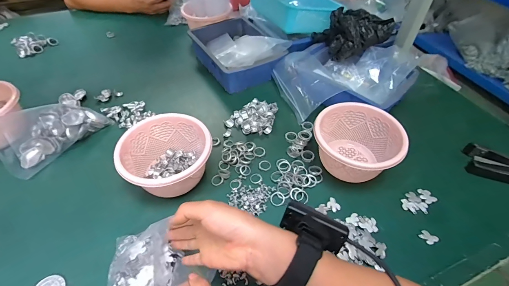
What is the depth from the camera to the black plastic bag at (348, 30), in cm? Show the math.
Opposite edges: (328, 52), (393, 18)
Physical size parallel to the image plane ≈ 18.0 cm
Apparent size = sqrt((393 - 328)^2 + (52 - 18)^2) = 73 px
Focal length ≈ 270 px
Distance = focal length * physical size / apparent size = 270 * 18.0 / 73 = 66.6 cm
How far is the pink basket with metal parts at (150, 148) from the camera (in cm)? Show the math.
Opposite edges: (113, 152), (211, 152)
Physical size parallel to the image plane ≈ 17.3 cm
Apparent size = 211 - 113 = 98 px
Distance = focal length * physical size / apparent size = 270 * 17.3 / 98 = 47.7 cm
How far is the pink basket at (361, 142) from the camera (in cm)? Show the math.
Opposite edges: (314, 138), (408, 138)
Physical size parallel to the image plane ≈ 17.1 cm
Apparent size = 408 - 314 = 94 px
Distance = focal length * physical size / apparent size = 270 * 17.1 / 94 = 49.1 cm
